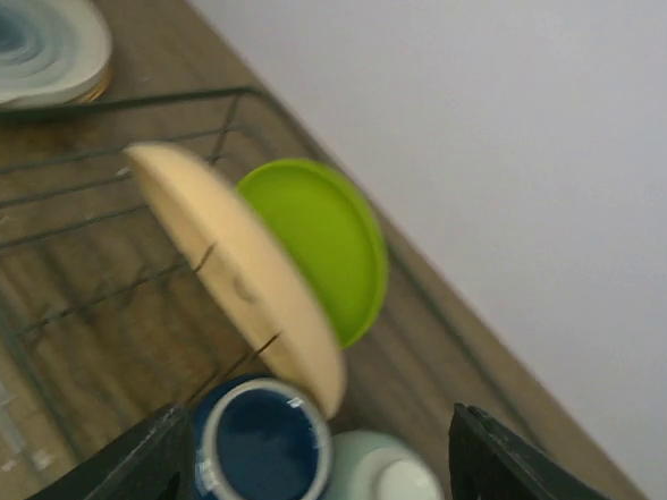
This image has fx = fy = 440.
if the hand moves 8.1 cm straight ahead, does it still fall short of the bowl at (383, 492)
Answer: Yes.
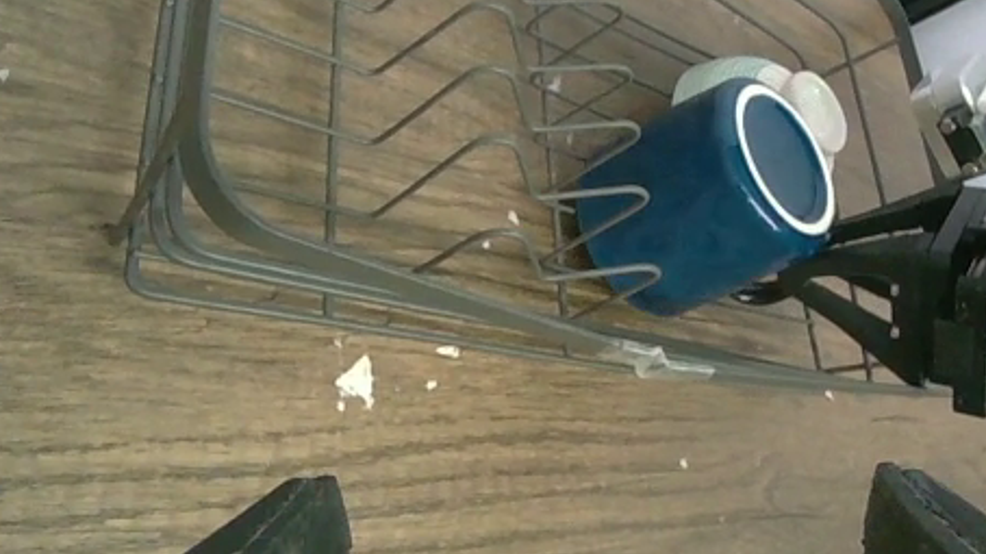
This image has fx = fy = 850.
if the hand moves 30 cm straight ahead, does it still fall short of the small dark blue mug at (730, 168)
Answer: No.
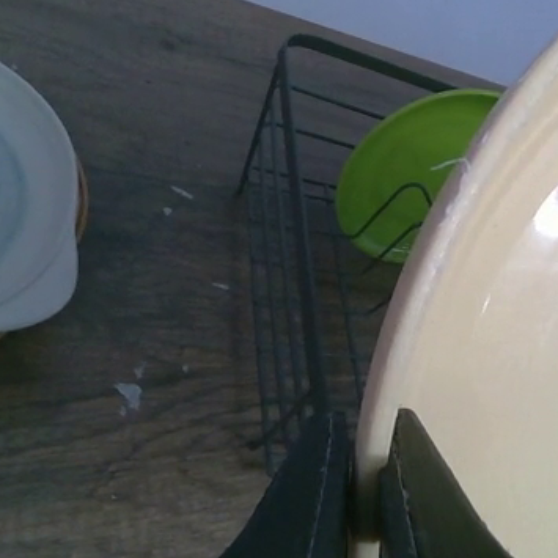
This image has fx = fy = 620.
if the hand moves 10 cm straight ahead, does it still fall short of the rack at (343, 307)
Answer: Yes.
